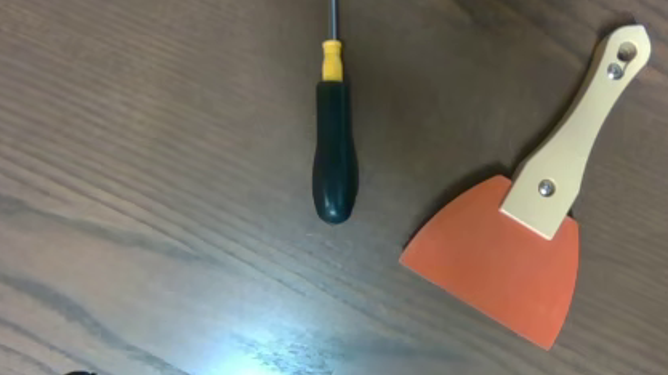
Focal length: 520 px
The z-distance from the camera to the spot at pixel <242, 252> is 296 mm.
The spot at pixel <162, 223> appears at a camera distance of 298 mm.
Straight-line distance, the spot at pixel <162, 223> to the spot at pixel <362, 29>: 158 mm.
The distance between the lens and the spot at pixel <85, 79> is 304 mm.
